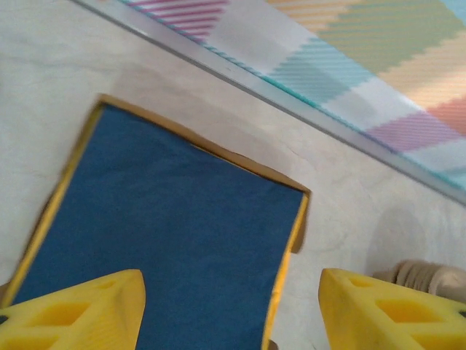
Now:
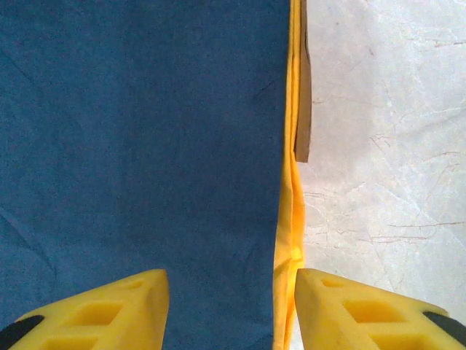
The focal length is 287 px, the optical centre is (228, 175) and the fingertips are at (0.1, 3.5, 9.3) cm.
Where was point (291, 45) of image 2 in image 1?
[298, 215]
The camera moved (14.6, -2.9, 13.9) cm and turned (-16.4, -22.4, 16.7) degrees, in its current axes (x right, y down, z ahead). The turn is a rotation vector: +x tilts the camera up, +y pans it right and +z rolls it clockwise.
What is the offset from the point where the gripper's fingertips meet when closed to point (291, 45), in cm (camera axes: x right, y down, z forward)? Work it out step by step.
In image 1: (298, 215)
Lens distortion: small
Corrected for the turn = (298, 215) rotated by (16.4, 22.4, -16.7) degrees = (436, 86)
Parallax in x = 436 − 291 = 145 px
Pixels from centre = 436 − 228 = 208 px
Depth = (focal length × move right − pixels from centre × move ahead) ÷ parallax = (287 × 14.6 − 208 × 13.9) ÷ 145 = (4190.2 − 2891.2) ÷ 145 = 1299 ÷ 145 = 9.0 cm
Right of the camera = (x − centre x) × depth ÷ focal length = (291 − 228) × 9.0 ÷ 287 = 2.0 cm
Down from the camera = (y − centre y) × depth ÷ focal length = (45 − 175) × 9.0 ÷ 287 = -4.1 cm
From the fingertips = (right, down, depth) − fingertips = (2.0, -4.1, 9.0) − (0.1, 3.5, 9.3) = (1.9, -7.6, -0.3) cm
Would closing now pinch that exact spot? no
